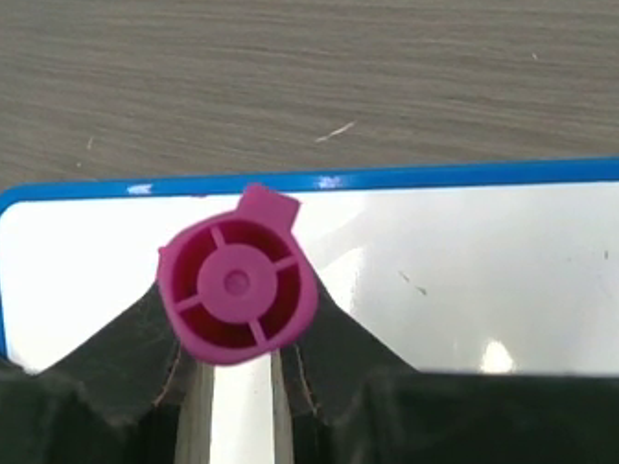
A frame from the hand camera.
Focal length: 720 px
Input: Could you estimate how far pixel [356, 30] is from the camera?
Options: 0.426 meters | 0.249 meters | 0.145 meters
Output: 0.426 meters
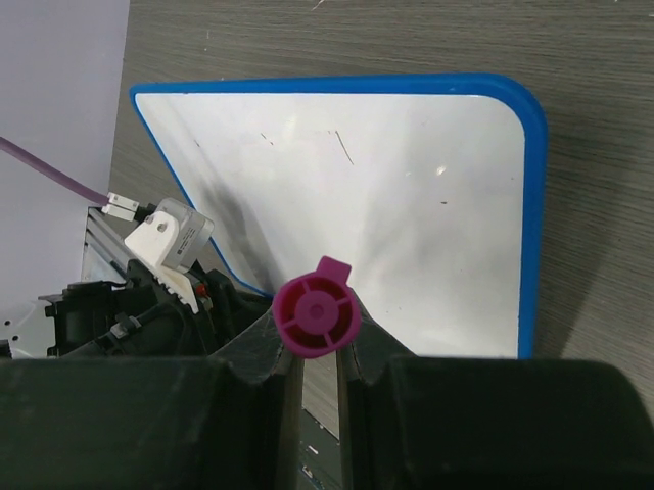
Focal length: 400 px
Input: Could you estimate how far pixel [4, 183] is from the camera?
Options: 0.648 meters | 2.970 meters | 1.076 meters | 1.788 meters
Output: 0.648 meters
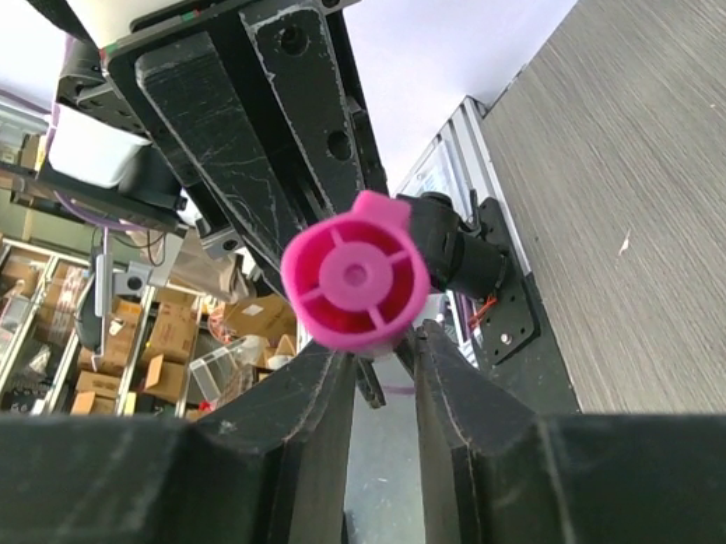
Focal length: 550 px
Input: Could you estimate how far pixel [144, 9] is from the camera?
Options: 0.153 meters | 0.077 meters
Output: 0.153 meters
